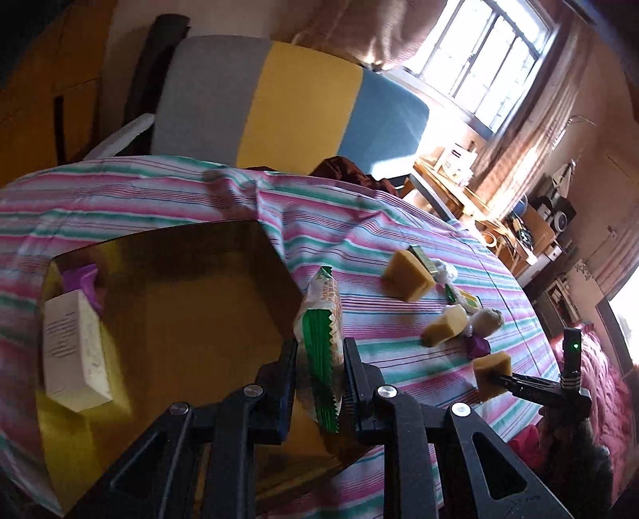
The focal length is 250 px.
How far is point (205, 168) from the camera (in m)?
0.413
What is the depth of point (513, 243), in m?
1.405
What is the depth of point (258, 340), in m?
0.249
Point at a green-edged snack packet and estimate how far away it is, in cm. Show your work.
Location: (318, 321)
Edge pixels: (297, 350), (342, 349)
Span in the image = √((342 - 297)² + (350 - 349)²) = 45 px
Actual span ≈ 1.9 cm
Depth = focal length × actual span / span in the image = 250 × 1.9 / 45 = 10.6 cm
